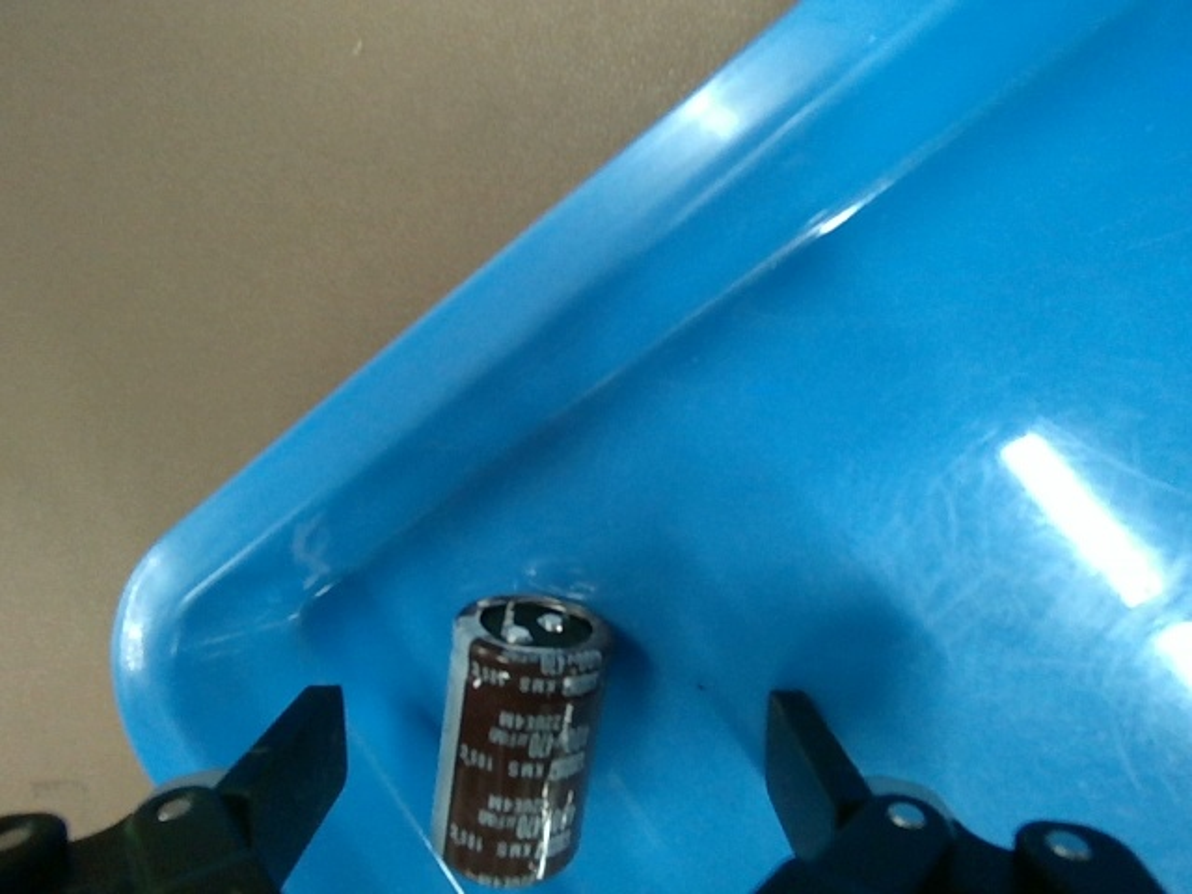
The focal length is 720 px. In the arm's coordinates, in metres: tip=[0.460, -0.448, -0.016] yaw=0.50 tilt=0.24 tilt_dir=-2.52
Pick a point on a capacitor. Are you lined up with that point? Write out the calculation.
Capacitor: at (528, 652)
Spot straight below the gripper: (556, 728)
Offset right in the picture ≈ 0.006 m, ignoring height (the point only appears left of the landing spot because of the viewpoint)
Offset up in the picture ≈ 0.032 m
Picture right, in the arm's axes = (cos(yaw), sin(yaw)) = (cos(0.50), sin(0.50)) = (0.878, 0.479)
Picture up, in the arm's axes = (-sin(yaw), cos(yaw)) = (-0.479, 0.878)
Move = offset right × picture right + offset up × picture up = 0.006 × (0.878, 0.479) + 0.032 × (-0.479, 0.878) = (-0.010, 0.031) m
Goal = tip + move = (0.460, -0.448) + (-0.010, 0.031) = (0.450, -0.417) m
Length of the move = √((-0.010)² + 0.031²) = 0.033 m
Lined up (within 0.02 m)? 0.033 ≥ 0.02, so no
